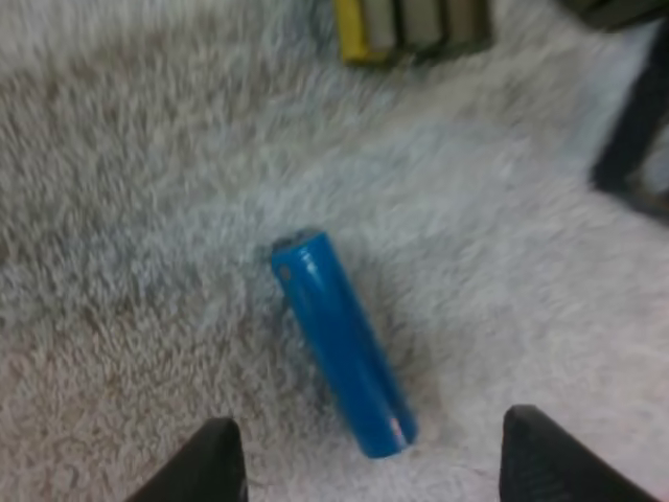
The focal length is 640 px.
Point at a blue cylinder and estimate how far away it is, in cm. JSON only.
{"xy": [307, 269], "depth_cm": 15.5}
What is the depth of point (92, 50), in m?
0.159
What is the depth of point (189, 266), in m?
0.168
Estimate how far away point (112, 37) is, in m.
0.160
